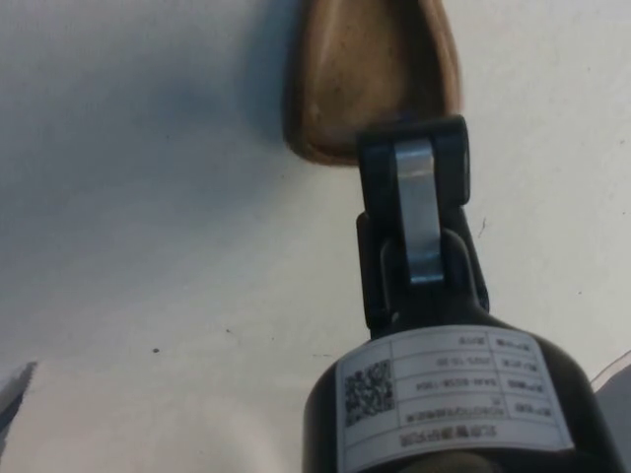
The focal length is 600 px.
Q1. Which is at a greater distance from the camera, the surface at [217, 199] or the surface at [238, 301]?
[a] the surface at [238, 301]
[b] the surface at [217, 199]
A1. [a] the surface at [238, 301]

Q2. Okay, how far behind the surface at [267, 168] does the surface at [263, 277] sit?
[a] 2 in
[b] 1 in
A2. [a] 2 in

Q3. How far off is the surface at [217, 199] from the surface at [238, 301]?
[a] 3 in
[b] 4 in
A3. [a] 3 in

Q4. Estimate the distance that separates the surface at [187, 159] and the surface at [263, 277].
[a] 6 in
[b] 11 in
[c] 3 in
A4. [c] 3 in

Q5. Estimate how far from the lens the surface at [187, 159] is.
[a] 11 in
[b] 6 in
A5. [a] 11 in

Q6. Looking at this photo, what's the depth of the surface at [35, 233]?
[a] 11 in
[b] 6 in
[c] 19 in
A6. [a] 11 in

